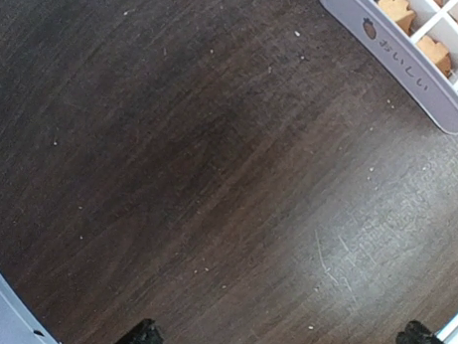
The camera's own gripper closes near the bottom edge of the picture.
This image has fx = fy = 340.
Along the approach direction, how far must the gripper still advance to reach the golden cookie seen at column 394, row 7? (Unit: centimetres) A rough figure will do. 20 centimetres
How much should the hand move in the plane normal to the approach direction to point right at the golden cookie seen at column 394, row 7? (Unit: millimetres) 90 millimetres right and 107 millimetres up
